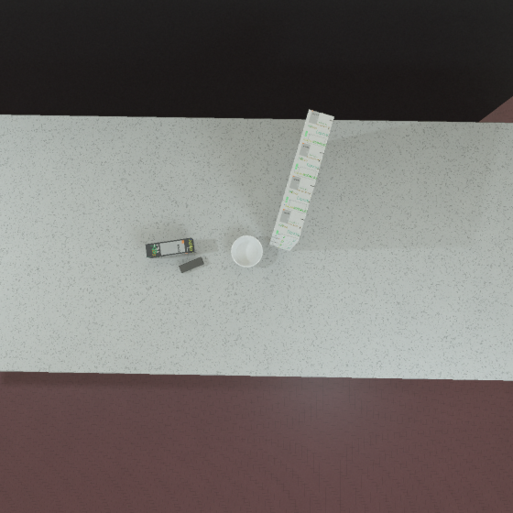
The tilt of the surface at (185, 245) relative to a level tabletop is 0 degrees.
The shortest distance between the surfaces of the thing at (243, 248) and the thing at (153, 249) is 0.08 m.
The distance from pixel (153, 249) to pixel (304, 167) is 0.35 m.
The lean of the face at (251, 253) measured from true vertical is 89 degrees.
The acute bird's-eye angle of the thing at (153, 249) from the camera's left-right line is 8 degrees.
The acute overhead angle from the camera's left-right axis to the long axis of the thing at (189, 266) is 23 degrees.
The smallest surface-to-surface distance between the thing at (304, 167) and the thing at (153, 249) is 0.16 m.
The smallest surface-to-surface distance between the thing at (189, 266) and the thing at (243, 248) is 0.06 m.
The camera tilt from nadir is 5 degrees.
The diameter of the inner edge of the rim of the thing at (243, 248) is 0.06 m.
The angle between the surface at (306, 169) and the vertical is 90 degrees.
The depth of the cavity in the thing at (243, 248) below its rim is 0.02 m.
